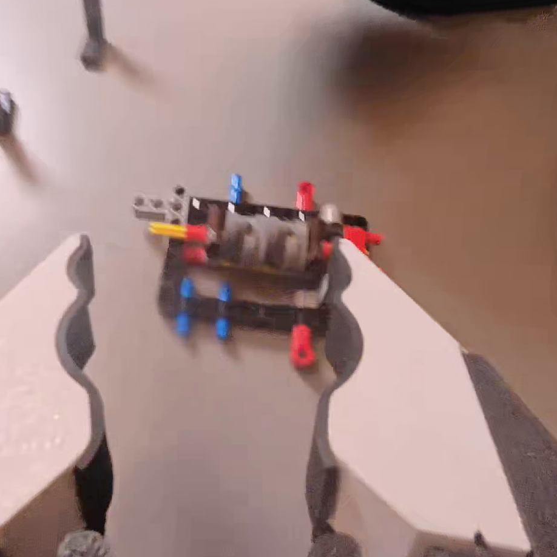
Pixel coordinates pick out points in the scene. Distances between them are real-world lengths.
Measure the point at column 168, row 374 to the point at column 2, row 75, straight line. 176 millimetres
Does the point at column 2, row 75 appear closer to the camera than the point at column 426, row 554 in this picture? no
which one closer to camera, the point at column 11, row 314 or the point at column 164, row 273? the point at column 11, row 314
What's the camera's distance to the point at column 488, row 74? 306 millimetres
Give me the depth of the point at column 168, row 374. 187 millimetres
